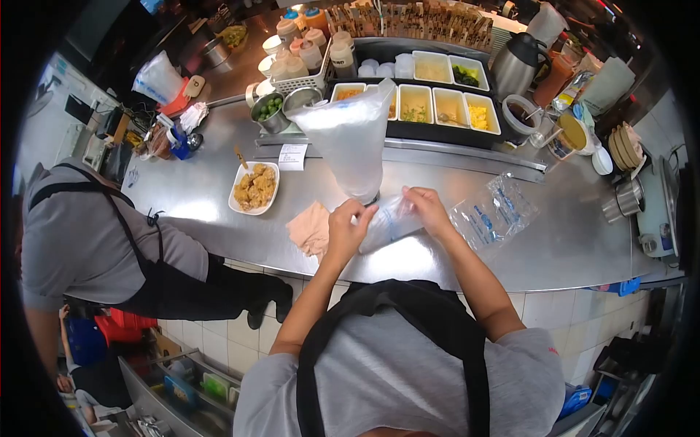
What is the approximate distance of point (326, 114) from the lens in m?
0.254

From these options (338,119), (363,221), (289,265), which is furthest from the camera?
(289,265)

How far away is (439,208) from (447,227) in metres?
0.036

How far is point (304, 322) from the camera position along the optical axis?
0.352 metres

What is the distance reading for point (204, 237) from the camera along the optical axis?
601 mm

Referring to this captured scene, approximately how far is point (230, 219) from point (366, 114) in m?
0.541

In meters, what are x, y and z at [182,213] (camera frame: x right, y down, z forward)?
(-0.620, -0.018, 0.635)

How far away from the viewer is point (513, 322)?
280 millimetres

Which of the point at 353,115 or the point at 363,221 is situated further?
the point at 363,221

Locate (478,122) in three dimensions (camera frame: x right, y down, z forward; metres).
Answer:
(0.353, -0.273, 0.516)

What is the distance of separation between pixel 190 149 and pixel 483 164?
3.419 ft

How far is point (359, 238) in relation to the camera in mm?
382

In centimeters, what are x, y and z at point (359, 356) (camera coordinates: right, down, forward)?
(0.7, 16.3, 22.9)

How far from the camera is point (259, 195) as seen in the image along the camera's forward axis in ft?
1.863

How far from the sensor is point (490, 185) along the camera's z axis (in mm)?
502

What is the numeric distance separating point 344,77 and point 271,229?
47.4cm

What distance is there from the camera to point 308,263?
1.768 feet

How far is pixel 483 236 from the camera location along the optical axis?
18.91 inches

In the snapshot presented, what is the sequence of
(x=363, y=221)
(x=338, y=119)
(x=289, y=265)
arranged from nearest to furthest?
1. (x=338, y=119)
2. (x=363, y=221)
3. (x=289, y=265)

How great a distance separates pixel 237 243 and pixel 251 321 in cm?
103.3

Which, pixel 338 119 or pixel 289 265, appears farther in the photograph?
pixel 289 265

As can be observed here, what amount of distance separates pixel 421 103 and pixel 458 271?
0.476m
